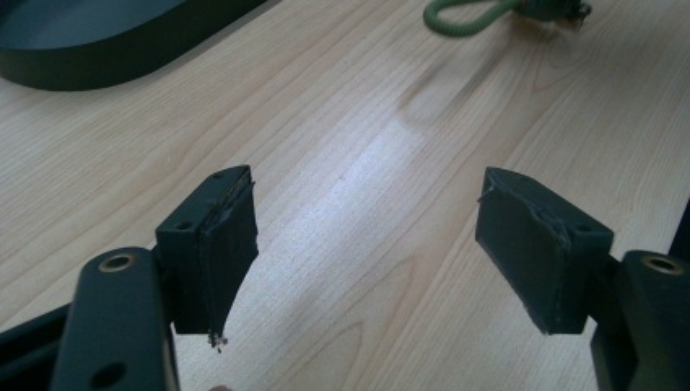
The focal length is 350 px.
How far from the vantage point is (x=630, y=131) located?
213 mm

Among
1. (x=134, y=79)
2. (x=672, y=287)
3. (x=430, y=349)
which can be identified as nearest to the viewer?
(x=672, y=287)

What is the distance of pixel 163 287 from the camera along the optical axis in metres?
0.071

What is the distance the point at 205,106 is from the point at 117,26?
0.093 meters

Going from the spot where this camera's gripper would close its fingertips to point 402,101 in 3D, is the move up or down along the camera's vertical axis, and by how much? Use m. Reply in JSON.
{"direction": "up", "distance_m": 0.052}

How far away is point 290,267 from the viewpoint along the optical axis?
16.4cm

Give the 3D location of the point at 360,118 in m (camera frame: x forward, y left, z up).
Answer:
(0.206, -0.009, 0.045)

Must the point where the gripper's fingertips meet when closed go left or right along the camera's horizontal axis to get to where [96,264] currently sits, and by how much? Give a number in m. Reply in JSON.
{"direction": "left", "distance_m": 0.056}

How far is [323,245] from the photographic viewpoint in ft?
0.559

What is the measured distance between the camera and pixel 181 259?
0.243 ft

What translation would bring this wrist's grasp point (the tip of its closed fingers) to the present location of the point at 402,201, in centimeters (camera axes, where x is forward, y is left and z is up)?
(7.5, -2.5, -0.7)

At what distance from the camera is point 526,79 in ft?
0.746

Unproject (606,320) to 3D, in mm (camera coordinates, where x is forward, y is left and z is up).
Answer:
(70, -52, -25)

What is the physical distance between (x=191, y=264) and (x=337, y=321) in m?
0.095

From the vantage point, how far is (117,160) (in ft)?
0.605

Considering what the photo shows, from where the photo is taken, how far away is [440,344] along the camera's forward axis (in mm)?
153

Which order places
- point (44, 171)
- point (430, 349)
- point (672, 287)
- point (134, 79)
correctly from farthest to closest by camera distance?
point (134, 79), point (44, 171), point (430, 349), point (672, 287)

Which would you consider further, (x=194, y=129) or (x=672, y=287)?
(x=194, y=129)

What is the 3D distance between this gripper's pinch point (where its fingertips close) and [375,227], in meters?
0.072

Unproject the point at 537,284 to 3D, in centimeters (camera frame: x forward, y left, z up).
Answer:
(8.2, -4.5, -2.1)

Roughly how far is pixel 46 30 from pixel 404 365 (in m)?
0.290

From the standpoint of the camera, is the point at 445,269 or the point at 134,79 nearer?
the point at 445,269

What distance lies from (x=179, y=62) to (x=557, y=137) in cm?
23.3

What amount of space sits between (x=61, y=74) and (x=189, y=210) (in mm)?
178

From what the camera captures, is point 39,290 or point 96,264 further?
point 39,290

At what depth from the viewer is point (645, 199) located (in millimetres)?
192

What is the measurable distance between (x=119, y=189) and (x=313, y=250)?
0.103m
